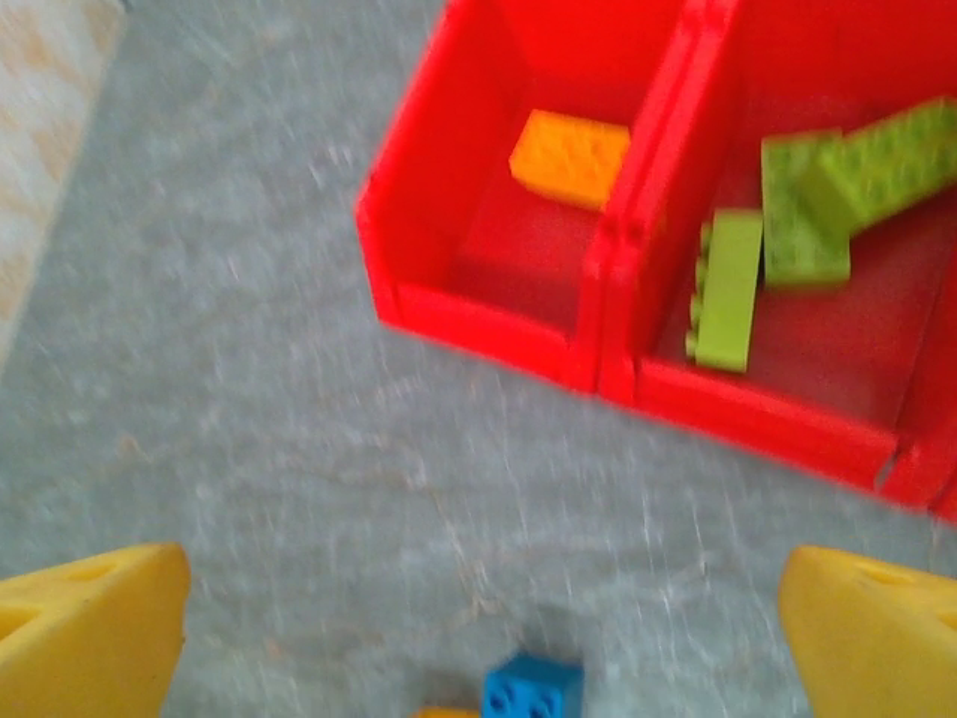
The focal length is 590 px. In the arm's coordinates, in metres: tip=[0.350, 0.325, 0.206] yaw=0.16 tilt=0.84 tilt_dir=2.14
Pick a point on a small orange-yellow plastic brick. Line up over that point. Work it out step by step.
Small orange-yellow plastic brick: at (565, 157)
Where the gripper would land: (656, 547)
Error right in the image ≈ -0.024 m
Error up in the image ≈ 0.183 m
Image right, in the arm's axes = (cos(yaw), sin(yaw)) = (cos(0.16), sin(0.16)) = (0.987, 0.159)
Image up, in the arm's axes = (-sin(yaw), cos(yaw)) = (-0.159, 0.987)
Move = error right × image right + error up × image up = -0.024 × (0.987, 0.159) + 0.183 × (-0.159, 0.987) = (-0.053, 0.177) m
New position = tip + move = (0.350, 0.325) + (-0.053, 0.177) = (0.297, 0.502) m
Length of the move = √((-0.053)² + 0.177²) = 0.185 m
Lined up to begin with (within 0.02 m)? 0.185 ≥ 0.02, so no
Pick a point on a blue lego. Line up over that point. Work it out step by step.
Blue lego: at (530, 687)
Where the gripper would land: (656, 547)
Error right in the image ≈ -0.046 m
Error up in the image ≈ -0.050 m
Image right, in the arm's axes = (cos(yaw), sin(yaw)) = (cos(0.16), sin(0.16)) = (0.987, 0.159)
Image up, in the arm's axes = (-sin(yaw), cos(yaw)) = (-0.159, 0.987)
Move = error right × image right + error up × image up = -0.046 × (0.987, 0.159) + (-0.050) × (-0.159, 0.987) = (-0.037, -0.057) m
New position = tip + move = (0.350, 0.325) + (-0.037, -0.057) = (0.313, 0.268) m
Length of the move = √((-0.037)² + (-0.057)²) = 0.068 m
Lined up to begin with (within 0.02 m)? 0.068 ≥ 0.02, so no
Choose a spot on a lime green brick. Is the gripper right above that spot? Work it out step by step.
Lime green brick: at (725, 269)
Where the gripper would land: (656, 547)
Error right in the image ≈ 0.042 m
Error up in the image ≈ 0.108 m
Image right, in the arm's axes = (cos(yaw), sin(yaw)) = (cos(0.16), sin(0.16)) = (0.987, 0.159)
Image up, in the arm's axes = (-sin(yaw), cos(yaw)) = (-0.159, 0.987)
Move = error right × image right + error up × image up = 0.042 × (0.987, 0.159) + 0.108 × (-0.159, 0.987) = (0.024, 0.113) m
New position = tip + move = (0.350, 0.325) + (0.024, 0.113) = (0.374, 0.438) m
Length of the move = √(0.024² + 0.113²) = 0.116 m
Lined up (within 0.02 m)? 0.116 ≥ 0.02, so no
